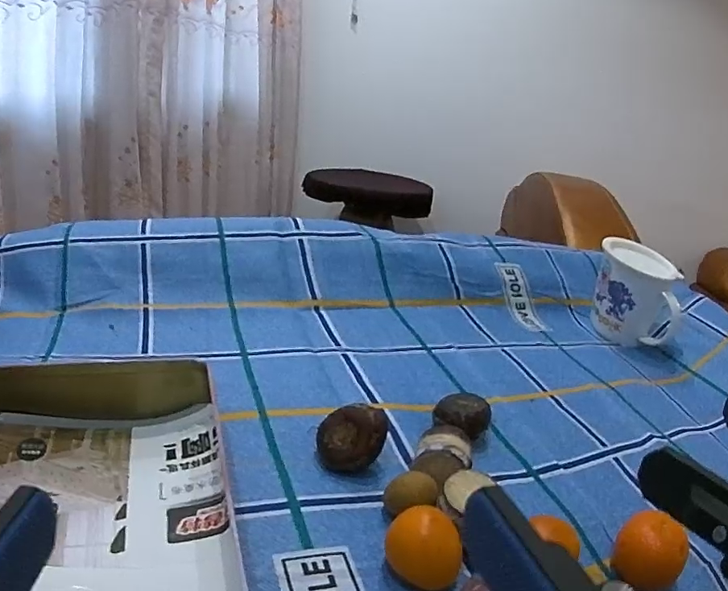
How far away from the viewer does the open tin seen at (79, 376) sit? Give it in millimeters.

249 millimetres

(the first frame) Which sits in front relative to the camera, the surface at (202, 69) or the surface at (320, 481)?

the surface at (320, 481)

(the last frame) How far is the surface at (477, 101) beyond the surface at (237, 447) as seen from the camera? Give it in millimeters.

2176 millimetres

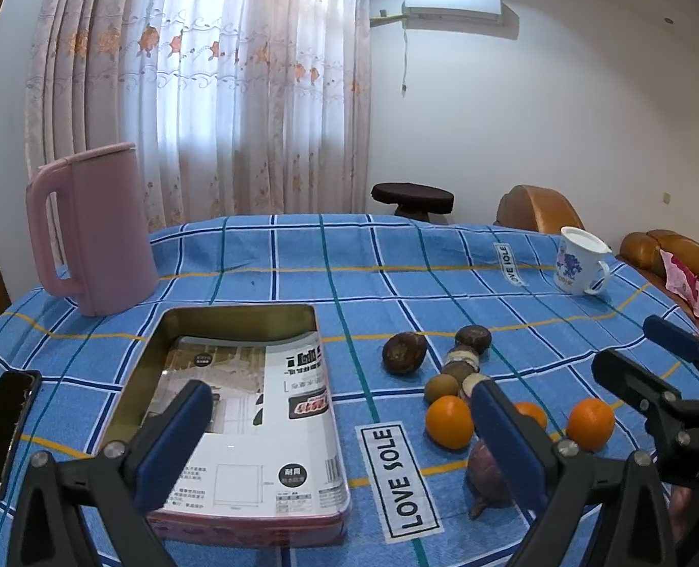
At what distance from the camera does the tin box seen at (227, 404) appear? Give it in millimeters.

225 millimetres

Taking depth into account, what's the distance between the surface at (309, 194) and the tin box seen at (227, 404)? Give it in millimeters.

1822 millimetres

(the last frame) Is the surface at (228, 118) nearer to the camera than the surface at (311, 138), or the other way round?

the surface at (228, 118)

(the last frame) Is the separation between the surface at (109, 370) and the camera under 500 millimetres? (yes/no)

yes

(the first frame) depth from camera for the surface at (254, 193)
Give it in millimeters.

2239 millimetres

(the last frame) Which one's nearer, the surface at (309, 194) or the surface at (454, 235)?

the surface at (454, 235)

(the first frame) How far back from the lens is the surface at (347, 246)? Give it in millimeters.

499 millimetres

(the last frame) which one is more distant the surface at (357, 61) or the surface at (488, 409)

the surface at (357, 61)

